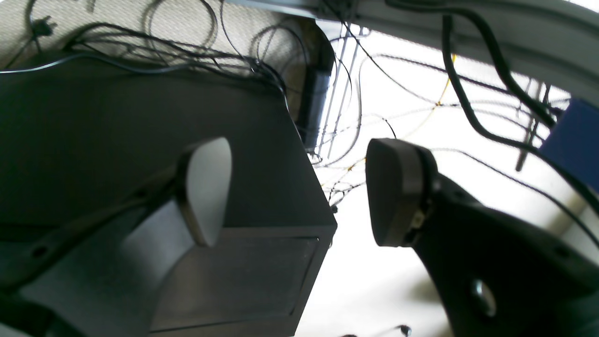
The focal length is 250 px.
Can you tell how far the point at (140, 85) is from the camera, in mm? Approximately 322 mm.
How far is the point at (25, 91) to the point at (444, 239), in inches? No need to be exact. About 17 in, straight-line.
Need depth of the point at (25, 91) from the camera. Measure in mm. 276 mm, roughly.
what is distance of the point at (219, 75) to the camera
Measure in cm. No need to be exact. The depth is 38 cm.
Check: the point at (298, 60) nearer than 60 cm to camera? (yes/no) yes
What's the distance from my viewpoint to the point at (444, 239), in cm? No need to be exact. 7 cm or so.
